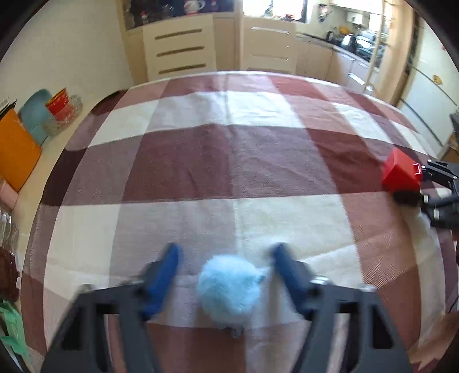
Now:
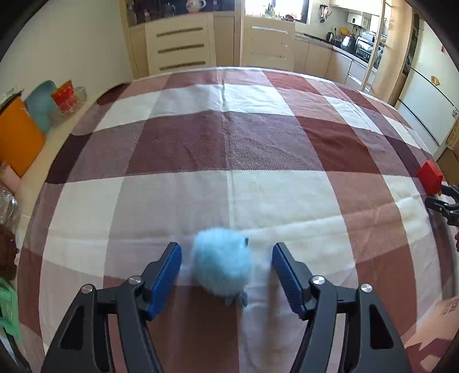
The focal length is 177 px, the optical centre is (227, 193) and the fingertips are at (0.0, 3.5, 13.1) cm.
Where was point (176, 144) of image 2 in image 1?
[177, 166]
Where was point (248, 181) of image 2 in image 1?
[257, 212]
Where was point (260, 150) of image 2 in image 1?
[269, 172]
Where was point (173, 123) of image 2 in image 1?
[173, 140]
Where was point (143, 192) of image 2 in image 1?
[143, 224]
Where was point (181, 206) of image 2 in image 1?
[184, 242]
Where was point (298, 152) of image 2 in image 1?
[310, 173]
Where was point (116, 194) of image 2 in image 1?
[114, 223]
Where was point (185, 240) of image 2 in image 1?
[190, 280]
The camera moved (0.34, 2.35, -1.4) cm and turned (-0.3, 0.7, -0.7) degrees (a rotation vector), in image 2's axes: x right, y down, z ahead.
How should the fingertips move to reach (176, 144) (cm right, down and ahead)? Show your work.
Match in image 1: (177, 166)
Lens distortion: too large to triangulate
Depth by eye ~ 17.3 cm
Right of the camera ~ -5.2 cm
Down from the camera ~ -5.0 cm
From the fingertips = (right, down, depth) - fingertips = (-5.2, -5.0, 17.3) - (0.0, 3.5, 13.1) = (-5.2, -8.5, 4.2) cm
Between the fingers? no
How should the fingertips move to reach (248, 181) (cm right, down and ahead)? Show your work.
Match in image 1: (257, 212)
Lens distortion: small
Without the rotation = (257, 212) rotated by (0.3, -0.7, 0.7) degrees = (255, 211)
Disparity in y = 211 - 181 = 30 px
Pixels from centre = 211 - 193 = 18 px
Depth = (focal length * move down - pixels from centre * move ahead) / disparity = (177 * 2.35 - 18 * (-1.4)) / 30 = (415.95 - (-25.2)) / 30 = 441.15 / 30 = 14.7 cm
Right of the camera = (x - centre x) * depth / focal length = (248 - 227) * 14.7 / 177 = 1.7 cm
Down from the camera = (y - centre y) * depth / focal length = (181 - 193) * 14.7 / 177 = -1.0 cm
From the fingertips = (right, down, depth) - fingertips = (1.7, -1.0, 14.7) - (0.0, 3.5, 13.1) = (1.7, -4.5, 1.6) cm
Between the fingers? no
